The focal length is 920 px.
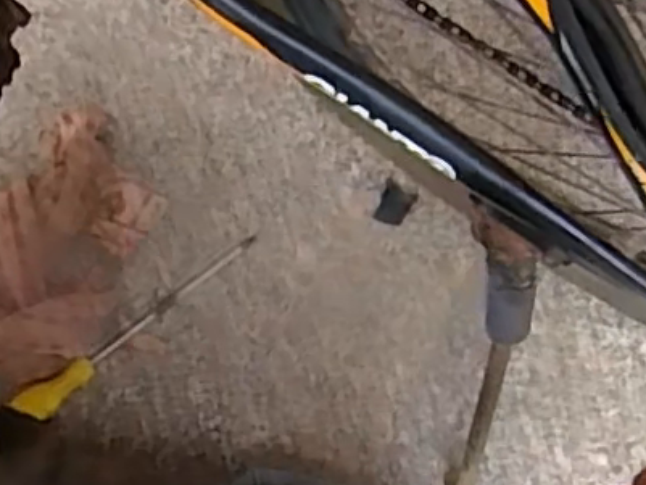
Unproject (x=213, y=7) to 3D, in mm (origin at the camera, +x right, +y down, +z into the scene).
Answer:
(-52, -112, 439)

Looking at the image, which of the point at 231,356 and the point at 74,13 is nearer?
the point at 231,356

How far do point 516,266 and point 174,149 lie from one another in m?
0.340

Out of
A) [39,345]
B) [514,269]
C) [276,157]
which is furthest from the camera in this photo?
[276,157]

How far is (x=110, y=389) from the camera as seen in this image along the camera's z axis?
0.675m

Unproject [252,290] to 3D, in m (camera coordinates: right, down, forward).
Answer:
(-0.052, 0.036, 0.696)

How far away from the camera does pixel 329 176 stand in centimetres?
71.9

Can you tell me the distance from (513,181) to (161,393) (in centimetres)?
35.9

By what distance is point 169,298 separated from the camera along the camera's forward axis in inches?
27.38

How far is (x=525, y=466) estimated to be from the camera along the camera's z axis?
665mm

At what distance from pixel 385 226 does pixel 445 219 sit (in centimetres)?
4.7

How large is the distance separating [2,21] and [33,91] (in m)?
0.124

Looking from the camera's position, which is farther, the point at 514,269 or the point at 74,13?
the point at 74,13

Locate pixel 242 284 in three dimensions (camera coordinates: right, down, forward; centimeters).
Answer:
(-6.0, 3.1, 69.6)

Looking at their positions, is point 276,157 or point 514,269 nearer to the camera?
point 514,269

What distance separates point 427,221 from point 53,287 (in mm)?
280

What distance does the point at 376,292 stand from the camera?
0.697 metres

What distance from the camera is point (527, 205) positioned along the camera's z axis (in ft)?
1.337

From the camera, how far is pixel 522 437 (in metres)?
0.670

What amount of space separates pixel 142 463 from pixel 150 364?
6.8cm

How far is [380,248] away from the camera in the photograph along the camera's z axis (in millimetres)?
704

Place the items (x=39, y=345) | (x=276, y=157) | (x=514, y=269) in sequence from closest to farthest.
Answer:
(x=514, y=269)
(x=39, y=345)
(x=276, y=157)

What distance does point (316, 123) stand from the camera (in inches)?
28.73
